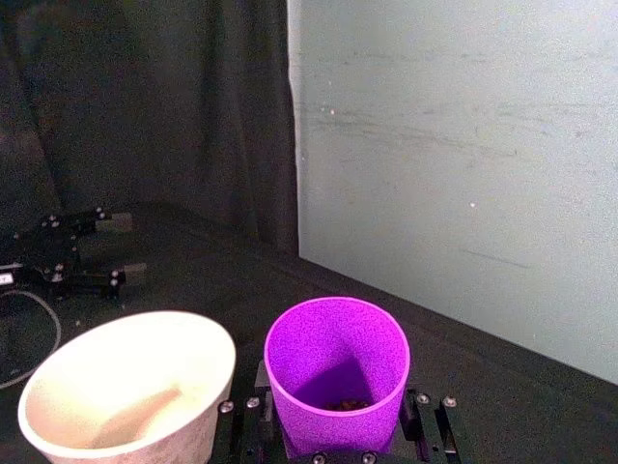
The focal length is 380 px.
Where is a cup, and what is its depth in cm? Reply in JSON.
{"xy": [336, 362], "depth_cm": 16.6}
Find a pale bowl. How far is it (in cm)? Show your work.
Position in the image: (57, 386)
Opposite edges: (25, 387), (230, 387)
Size in the image = 230 − 25 = 205 px
True size ≈ 13.1 cm
Distance = focal length × true size ÷ size in the image = 380 × 13.1 ÷ 205 = 24.3 cm
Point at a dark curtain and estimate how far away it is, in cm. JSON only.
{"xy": [146, 115], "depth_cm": 77.7}
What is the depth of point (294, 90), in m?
0.86
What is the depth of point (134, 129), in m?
0.78
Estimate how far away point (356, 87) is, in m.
0.77
